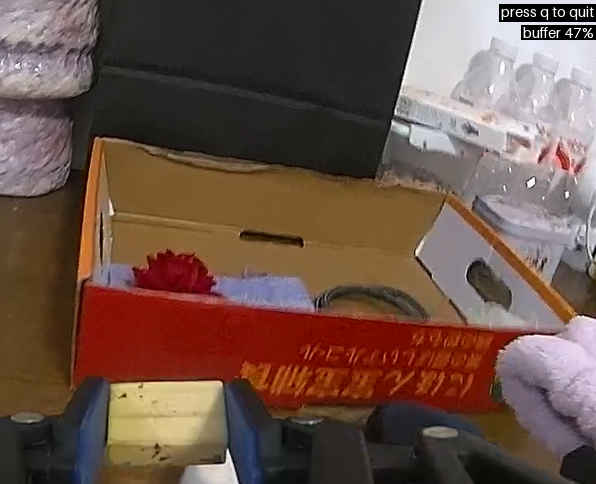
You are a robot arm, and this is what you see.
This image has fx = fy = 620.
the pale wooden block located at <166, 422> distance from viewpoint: 131 millimetres
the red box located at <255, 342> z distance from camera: 314 millimetres
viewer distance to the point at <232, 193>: 517 millimetres
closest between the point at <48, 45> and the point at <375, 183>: The point at <48, 45>
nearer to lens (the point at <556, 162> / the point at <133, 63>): The point at <133, 63>
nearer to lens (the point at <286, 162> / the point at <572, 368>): The point at <572, 368>
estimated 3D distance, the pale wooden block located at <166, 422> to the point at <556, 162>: 651 millimetres
